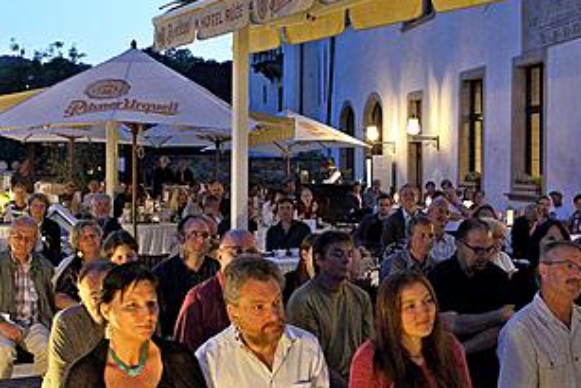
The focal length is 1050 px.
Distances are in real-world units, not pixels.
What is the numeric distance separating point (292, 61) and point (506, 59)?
2615cm

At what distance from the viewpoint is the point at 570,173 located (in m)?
17.0

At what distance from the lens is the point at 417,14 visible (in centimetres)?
586

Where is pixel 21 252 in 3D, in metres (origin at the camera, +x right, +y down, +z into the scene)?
(-1.80, 0.40, 7.07)

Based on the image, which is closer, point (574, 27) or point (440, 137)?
point (574, 27)

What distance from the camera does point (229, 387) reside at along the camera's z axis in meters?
3.81

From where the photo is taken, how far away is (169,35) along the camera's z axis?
6856 mm

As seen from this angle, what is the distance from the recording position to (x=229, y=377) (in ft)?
12.5

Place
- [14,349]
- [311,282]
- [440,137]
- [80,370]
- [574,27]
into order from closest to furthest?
[80,370] → [311,282] → [14,349] → [574,27] → [440,137]

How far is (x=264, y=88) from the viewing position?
183 ft

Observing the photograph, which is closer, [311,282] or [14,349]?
[311,282]

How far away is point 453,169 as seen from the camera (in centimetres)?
2315

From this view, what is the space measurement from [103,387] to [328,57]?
35.7m

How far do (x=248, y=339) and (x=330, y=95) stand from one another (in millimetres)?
34104

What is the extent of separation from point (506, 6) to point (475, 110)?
10.4 ft

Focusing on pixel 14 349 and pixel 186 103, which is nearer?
pixel 14 349

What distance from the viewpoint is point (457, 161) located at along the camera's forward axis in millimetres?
23007

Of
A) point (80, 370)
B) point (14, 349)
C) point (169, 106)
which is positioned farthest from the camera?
point (169, 106)

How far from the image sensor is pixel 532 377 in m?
4.42

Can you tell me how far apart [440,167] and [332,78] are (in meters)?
13.8

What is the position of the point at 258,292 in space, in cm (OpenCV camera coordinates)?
(-12, 36, 381)

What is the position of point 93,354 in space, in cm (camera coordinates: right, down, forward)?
(-67, 54, 354)

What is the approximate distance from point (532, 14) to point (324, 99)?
69.0 ft
